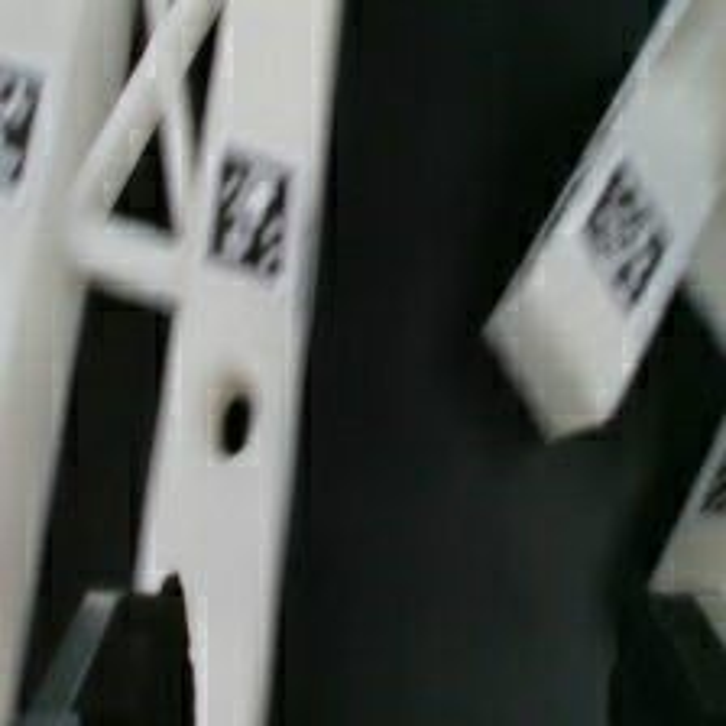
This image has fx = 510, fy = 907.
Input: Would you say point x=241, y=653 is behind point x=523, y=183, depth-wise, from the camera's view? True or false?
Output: False
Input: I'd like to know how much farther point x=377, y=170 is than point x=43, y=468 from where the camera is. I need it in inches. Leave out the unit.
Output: 1.0
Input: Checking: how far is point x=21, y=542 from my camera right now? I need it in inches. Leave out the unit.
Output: 5.7
